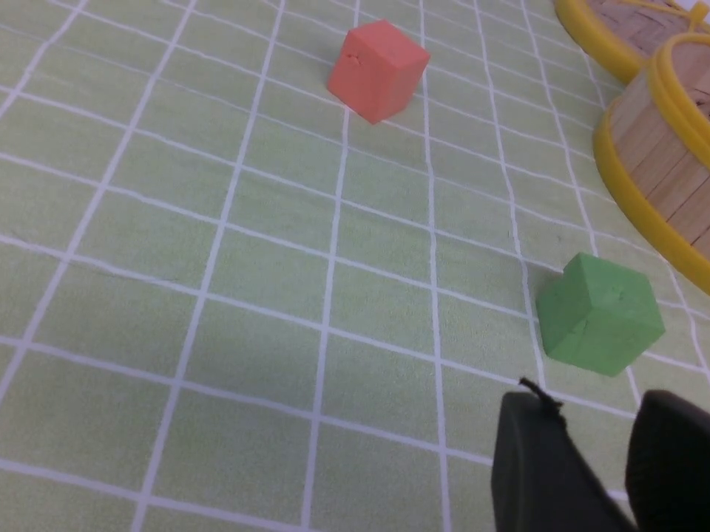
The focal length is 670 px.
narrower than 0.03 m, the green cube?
No.

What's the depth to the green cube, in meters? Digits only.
0.270

